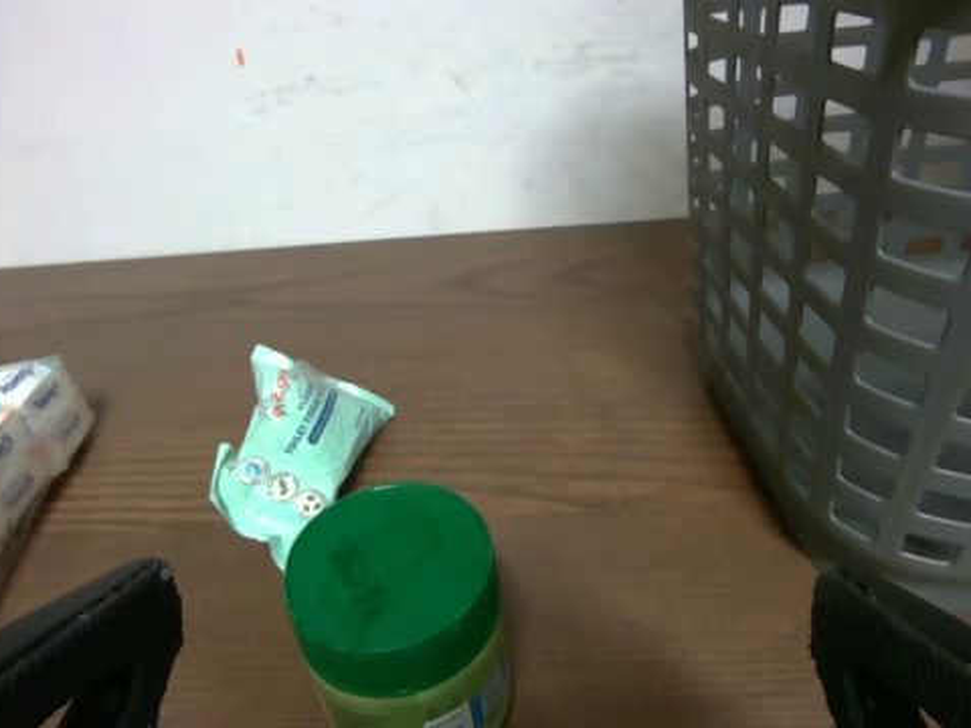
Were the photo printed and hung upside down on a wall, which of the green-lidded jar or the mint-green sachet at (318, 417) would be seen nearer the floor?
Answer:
the mint-green sachet
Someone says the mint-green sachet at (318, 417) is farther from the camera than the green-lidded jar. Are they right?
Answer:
yes
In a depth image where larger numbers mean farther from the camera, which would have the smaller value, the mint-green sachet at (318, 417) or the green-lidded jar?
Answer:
the green-lidded jar
